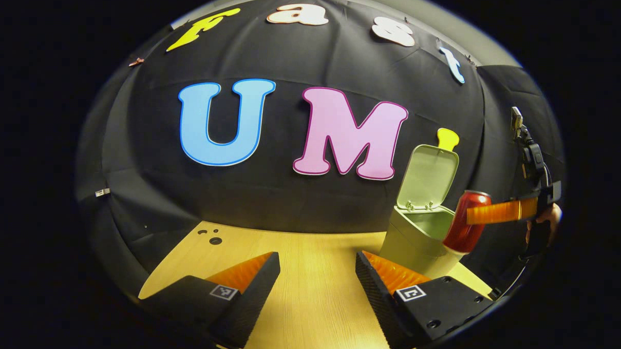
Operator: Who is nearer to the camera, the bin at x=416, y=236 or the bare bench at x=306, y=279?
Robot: The bin
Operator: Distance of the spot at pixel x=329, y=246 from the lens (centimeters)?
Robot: 57.6 cm
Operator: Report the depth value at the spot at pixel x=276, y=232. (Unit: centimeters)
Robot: 63.4 cm
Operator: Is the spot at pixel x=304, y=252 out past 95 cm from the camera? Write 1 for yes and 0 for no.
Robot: 0
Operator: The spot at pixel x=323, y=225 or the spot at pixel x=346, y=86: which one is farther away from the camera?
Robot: The spot at pixel x=323, y=225
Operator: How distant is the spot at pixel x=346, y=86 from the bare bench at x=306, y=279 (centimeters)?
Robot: 68.1 cm
